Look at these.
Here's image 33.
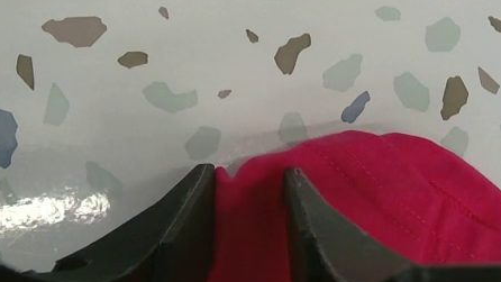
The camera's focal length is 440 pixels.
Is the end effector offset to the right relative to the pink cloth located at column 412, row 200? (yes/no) No.
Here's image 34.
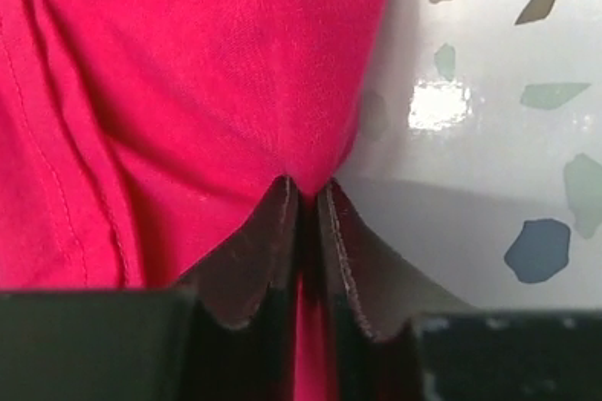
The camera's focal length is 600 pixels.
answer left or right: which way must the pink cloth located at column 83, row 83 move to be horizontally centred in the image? Right.
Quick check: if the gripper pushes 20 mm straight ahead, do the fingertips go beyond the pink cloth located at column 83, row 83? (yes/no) No.
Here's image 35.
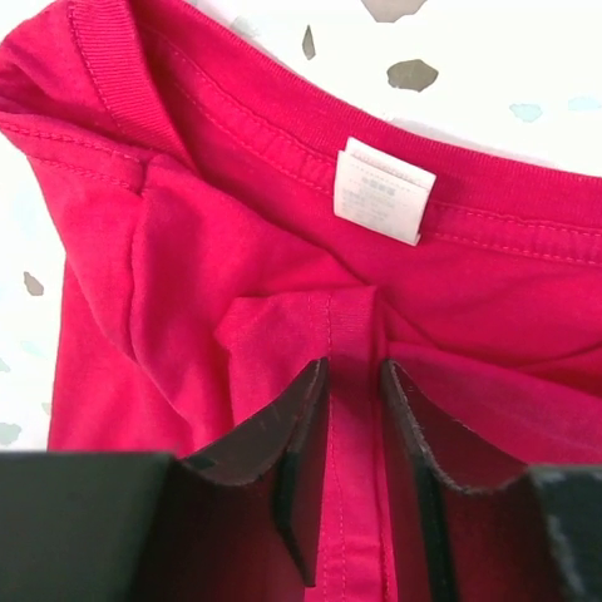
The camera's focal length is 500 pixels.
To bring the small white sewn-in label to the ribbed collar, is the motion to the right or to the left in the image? Right.
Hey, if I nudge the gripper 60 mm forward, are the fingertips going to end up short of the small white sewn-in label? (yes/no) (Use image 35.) No.
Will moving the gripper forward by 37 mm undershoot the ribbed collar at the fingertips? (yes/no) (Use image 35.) No.
